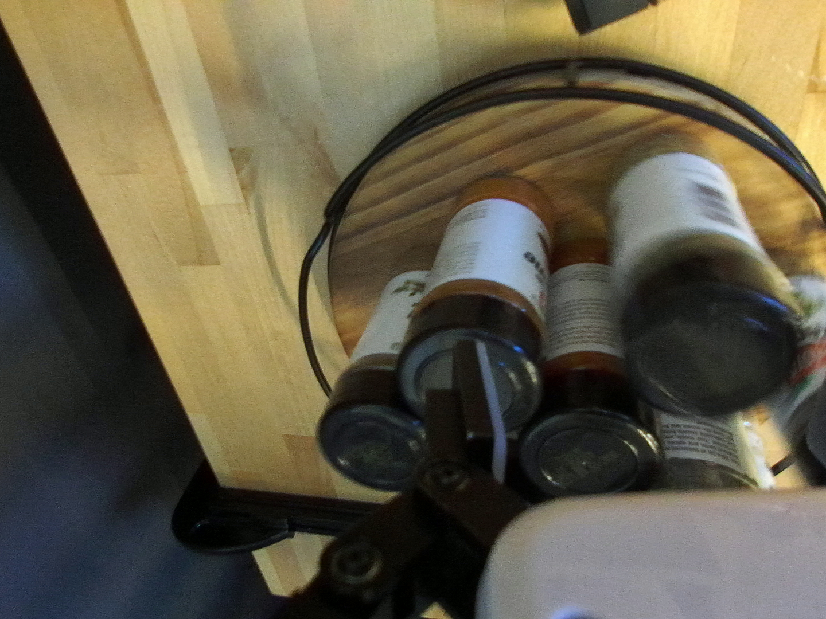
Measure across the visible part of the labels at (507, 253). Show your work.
Actual span ≈ 3.9 cm
Edge pixels: (443, 239), (547, 263)
Apparent span = √((547 - 443)² + (263 - 239)²) = 107 px
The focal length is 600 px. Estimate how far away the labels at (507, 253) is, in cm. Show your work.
Distance from the camera = focal length · actual span / apparent span = 600 · 3.9 / 107 = 21.9 cm
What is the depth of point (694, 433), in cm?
18.7
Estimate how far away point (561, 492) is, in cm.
19.2
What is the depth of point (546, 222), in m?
0.240
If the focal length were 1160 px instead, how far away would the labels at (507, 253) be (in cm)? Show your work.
Distance from the camera = focal length · actual span / apparent span = 1160 · 3.9 / 107 = 42.3 cm
